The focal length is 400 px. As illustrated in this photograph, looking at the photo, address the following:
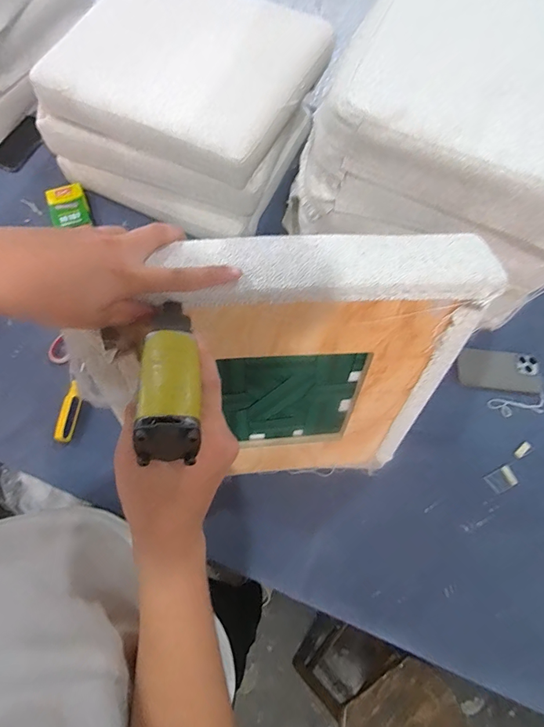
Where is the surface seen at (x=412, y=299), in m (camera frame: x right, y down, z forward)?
(0.132, -0.061, 0.378)

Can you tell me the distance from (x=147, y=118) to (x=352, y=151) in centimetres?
38.4

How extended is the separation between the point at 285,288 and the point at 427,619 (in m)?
0.629

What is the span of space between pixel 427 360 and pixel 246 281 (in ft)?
0.806

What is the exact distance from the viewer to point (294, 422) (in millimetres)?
601

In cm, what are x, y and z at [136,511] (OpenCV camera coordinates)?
(-10.3, 11.1, 29.6)

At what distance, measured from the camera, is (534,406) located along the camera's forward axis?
31.55 inches

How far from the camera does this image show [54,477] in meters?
0.715

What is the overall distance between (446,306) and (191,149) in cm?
54.4

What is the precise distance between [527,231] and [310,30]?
62.2 centimetres

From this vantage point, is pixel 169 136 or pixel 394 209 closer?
pixel 394 209

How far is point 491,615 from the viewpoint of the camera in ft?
2.165

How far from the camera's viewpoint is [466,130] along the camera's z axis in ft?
1.639

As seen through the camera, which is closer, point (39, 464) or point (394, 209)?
point (394, 209)

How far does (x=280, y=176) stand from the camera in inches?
36.52

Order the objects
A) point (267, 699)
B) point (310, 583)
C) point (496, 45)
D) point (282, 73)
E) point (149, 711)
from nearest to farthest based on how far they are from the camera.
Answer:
point (149, 711), point (496, 45), point (310, 583), point (282, 73), point (267, 699)

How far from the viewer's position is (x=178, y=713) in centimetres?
29.0

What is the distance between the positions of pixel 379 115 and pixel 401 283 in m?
0.269

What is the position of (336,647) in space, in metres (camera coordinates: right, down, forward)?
(0.222, 0.989, 1.390)

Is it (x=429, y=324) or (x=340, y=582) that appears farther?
(x=340, y=582)

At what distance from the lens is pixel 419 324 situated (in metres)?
0.414

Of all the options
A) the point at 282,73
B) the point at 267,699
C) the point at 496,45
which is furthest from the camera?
the point at 267,699

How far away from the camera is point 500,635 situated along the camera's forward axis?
0.649m
